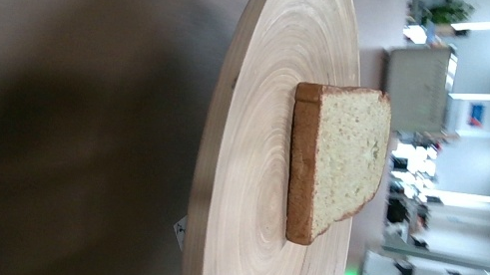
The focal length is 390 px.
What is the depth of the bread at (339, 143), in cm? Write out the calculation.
Real size ≈ 10.1 cm
Endpoints: (332, 223), (344, 88)
Size in pixels = sqrt((344 - 332)^2 + (223 - 88)^2) = 136 px
Depth = focal length * real size / size in pixels = 390 * 10.1 / 136 = 29.0 cm
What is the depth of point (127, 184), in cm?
20.4
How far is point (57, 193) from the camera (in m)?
0.164
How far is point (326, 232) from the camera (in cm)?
33.1
